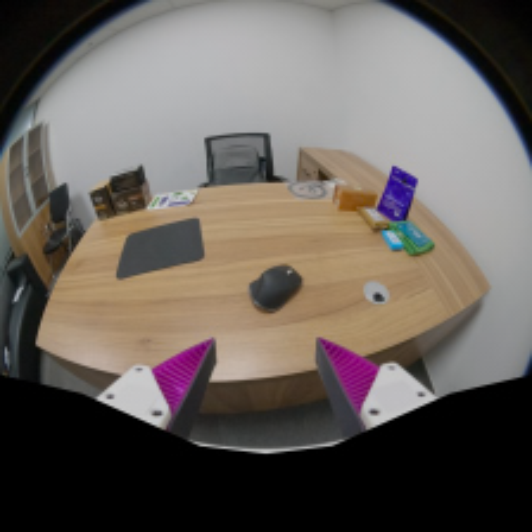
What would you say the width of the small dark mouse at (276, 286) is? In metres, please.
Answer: Around 0.069 metres across.
